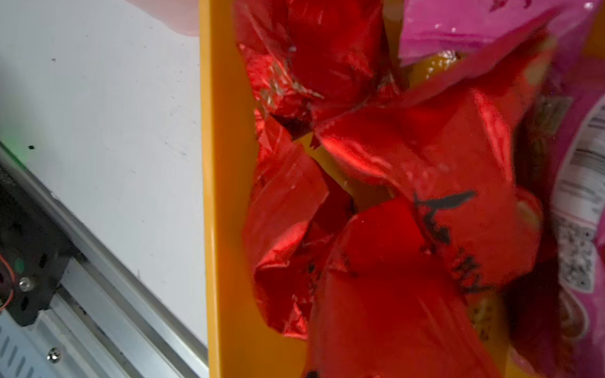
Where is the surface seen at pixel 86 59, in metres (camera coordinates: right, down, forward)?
(-0.150, -0.085, 0.268)

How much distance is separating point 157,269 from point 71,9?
187 millimetres

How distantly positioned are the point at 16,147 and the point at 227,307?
262 mm

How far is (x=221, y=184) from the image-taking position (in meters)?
0.135

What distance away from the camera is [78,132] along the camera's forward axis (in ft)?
0.887

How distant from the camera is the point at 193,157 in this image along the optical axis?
0.748 ft

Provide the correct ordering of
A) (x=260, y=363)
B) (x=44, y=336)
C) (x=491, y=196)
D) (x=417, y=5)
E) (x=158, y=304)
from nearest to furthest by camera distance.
(x=491, y=196)
(x=417, y=5)
(x=260, y=363)
(x=158, y=304)
(x=44, y=336)

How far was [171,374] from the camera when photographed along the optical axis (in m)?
0.231

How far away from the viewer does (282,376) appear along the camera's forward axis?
0.137 metres

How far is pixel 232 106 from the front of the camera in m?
0.141

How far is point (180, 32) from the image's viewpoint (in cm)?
22.8

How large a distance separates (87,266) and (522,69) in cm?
28.6

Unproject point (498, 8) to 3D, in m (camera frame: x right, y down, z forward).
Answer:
(0.054, -0.046, 0.092)

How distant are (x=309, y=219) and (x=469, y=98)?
0.055 metres

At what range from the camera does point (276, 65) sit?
0.108 m

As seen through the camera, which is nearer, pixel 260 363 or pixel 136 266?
pixel 260 363

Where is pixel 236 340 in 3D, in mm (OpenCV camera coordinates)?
(-23, 51, 131)

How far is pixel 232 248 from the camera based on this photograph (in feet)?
0.444

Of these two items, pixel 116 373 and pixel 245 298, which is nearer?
pixel 245 298

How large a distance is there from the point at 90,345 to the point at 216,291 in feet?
0.611

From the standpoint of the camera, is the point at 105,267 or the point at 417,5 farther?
the point at 105,267

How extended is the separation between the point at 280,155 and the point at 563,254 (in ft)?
0.304

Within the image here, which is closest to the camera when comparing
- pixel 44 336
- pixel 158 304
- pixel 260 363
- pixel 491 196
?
pixel 491 196
